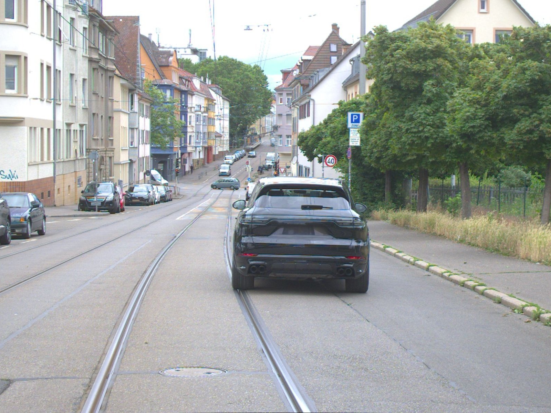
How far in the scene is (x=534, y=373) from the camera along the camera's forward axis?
34.5 ft

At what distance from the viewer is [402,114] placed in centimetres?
3334

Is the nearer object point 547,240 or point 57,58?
point 547,240

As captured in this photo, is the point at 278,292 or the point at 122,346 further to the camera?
the point at 278,292

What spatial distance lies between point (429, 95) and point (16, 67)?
28040 millimetres

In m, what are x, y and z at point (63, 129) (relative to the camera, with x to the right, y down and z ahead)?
(-11.62, -4.16, 64.57)

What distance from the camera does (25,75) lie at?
5573cm

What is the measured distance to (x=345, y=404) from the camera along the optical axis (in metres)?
8.53

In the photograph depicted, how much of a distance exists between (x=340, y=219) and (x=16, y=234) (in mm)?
16859

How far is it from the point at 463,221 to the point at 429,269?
11.6 meters

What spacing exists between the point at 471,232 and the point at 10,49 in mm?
30534

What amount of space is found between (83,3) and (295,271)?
184 ft

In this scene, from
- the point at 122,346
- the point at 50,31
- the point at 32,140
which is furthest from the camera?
the point at 50,31

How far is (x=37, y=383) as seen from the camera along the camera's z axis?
9262mm

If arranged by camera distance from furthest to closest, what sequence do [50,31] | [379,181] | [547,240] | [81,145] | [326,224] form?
[81,145] → [50,31] → [379,181] → [547,240] → [326,224]

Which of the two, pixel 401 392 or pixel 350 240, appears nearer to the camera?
pixel 401 392

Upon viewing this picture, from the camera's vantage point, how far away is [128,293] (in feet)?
53.9

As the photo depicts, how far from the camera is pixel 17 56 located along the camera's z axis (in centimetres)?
5531

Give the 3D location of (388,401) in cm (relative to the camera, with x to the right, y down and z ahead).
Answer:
(82, 141, 858)

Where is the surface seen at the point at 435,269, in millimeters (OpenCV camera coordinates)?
(3151, 1238, 23269)

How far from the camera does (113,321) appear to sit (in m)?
13.2

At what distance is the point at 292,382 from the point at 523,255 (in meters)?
16.5

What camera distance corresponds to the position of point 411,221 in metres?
42.2
